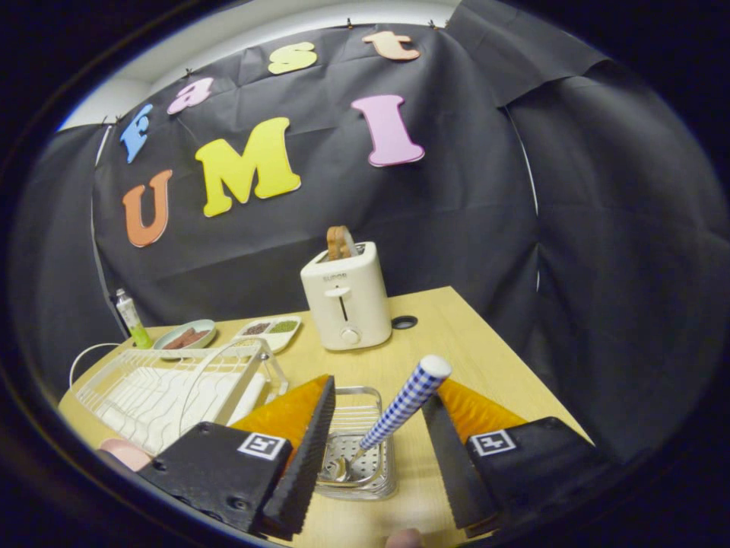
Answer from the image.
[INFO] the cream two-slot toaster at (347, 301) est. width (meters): 0.121
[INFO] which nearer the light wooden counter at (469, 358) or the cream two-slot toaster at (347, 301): light wooden counter
